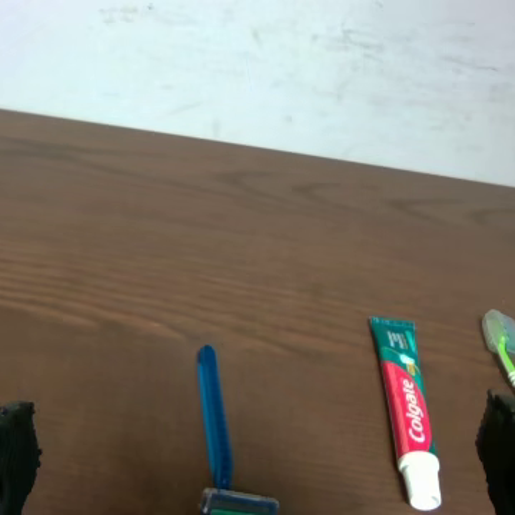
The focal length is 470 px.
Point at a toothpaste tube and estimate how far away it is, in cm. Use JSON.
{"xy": [394, 331], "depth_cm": 34.0}
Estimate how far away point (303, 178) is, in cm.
54.6
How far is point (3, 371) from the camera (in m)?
0.280
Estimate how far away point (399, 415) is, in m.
0.279
